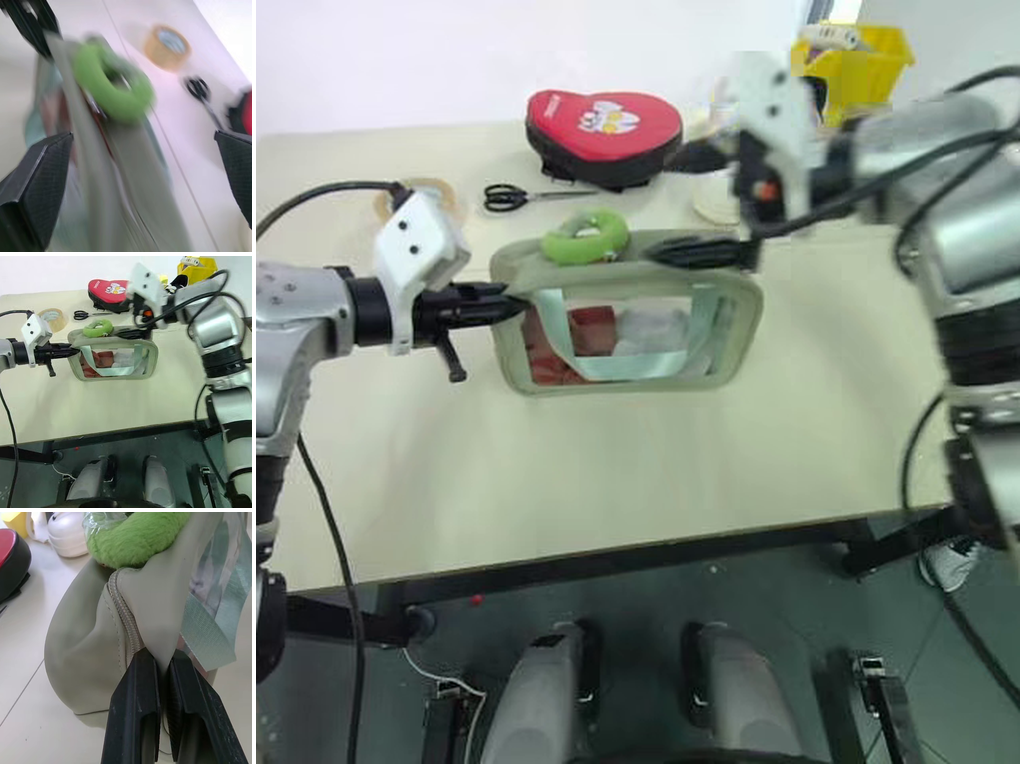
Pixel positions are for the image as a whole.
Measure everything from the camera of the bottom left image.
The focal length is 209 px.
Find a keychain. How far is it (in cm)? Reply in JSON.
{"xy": [138, 536], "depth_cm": 9.7}
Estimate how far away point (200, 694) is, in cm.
6.5
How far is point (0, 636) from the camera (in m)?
0.341
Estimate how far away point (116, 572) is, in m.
0.100
